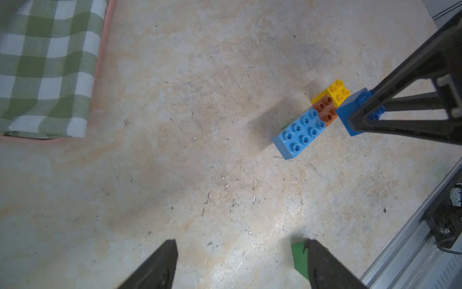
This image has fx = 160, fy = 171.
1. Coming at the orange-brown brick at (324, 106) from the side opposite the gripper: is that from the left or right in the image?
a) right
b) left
a
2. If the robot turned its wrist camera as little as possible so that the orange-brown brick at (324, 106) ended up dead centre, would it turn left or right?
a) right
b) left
a
